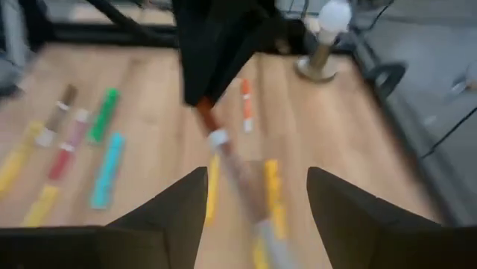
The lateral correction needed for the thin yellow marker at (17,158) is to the left.
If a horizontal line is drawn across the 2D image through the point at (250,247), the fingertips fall above it.
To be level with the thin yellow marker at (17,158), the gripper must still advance 23.2 cm.
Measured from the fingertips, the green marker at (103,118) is 39.0 cm away.
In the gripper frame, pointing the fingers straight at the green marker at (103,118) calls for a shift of 24.0 cm left and 6.1 cm down.
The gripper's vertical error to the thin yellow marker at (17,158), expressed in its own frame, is 10.3 cm down.
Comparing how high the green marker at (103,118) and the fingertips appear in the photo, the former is higher.
